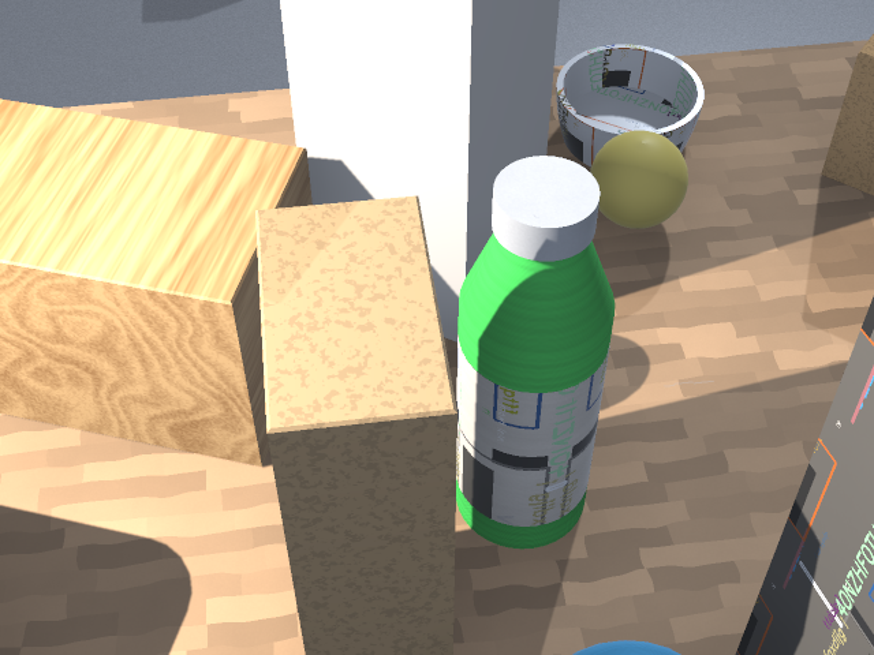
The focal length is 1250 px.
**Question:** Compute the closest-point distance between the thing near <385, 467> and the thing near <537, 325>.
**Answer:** about 0.7 in

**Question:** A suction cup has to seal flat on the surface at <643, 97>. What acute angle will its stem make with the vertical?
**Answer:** about 1 degree

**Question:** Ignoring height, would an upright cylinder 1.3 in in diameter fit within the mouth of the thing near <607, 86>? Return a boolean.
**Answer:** true

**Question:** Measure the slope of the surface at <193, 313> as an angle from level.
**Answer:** about 90 degrees

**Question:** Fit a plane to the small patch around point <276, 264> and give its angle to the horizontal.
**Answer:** about 0 degrees

